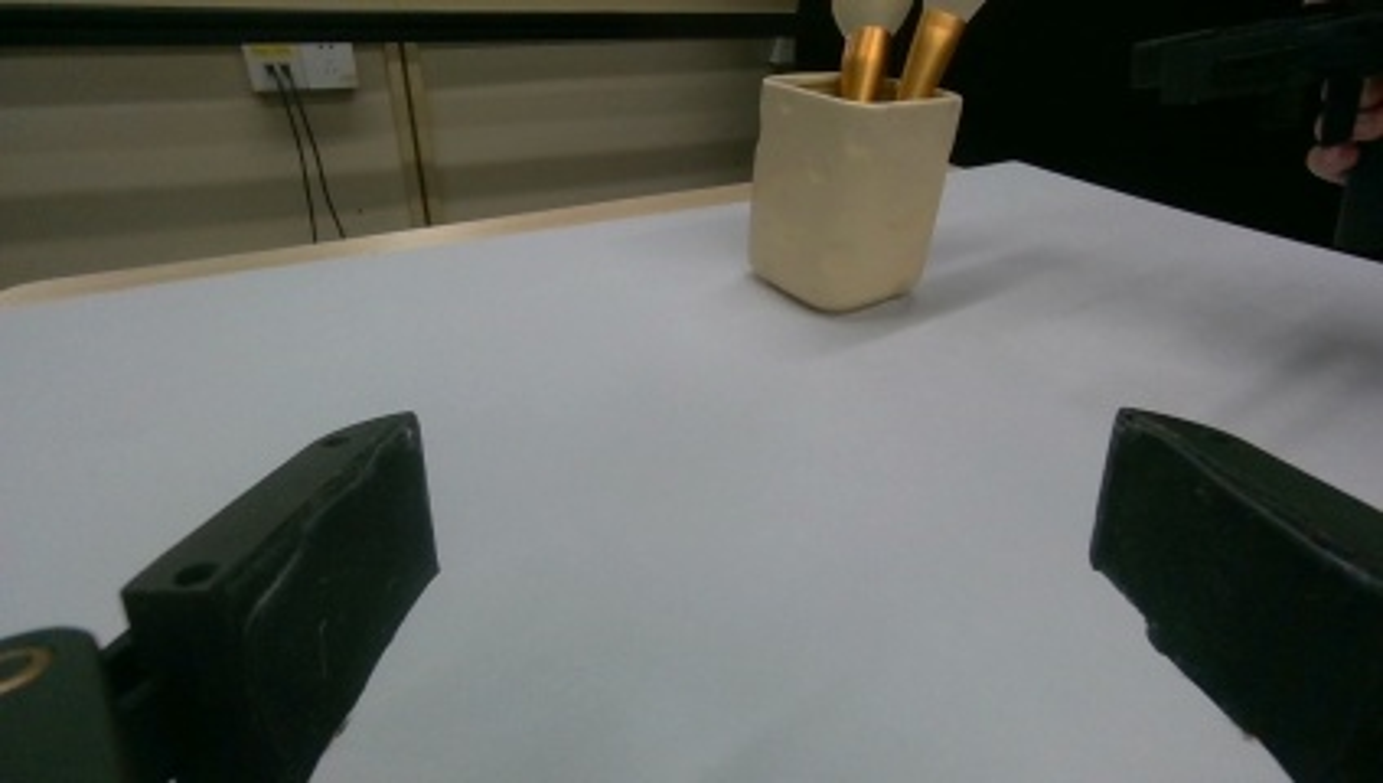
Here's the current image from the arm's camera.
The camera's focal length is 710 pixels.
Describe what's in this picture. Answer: A cream square container holding gold-handled utensils stands on a white table, with dark gripper fingers in the foreground and a wall socket with two cables behind.
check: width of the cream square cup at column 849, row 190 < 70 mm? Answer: no
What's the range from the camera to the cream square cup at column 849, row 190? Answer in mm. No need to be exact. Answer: About 341 mm from the camera.
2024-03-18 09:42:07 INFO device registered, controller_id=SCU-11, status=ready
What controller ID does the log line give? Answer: The controller ID is SCU-11.
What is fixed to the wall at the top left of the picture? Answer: An electrical socket
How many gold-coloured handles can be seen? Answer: Two
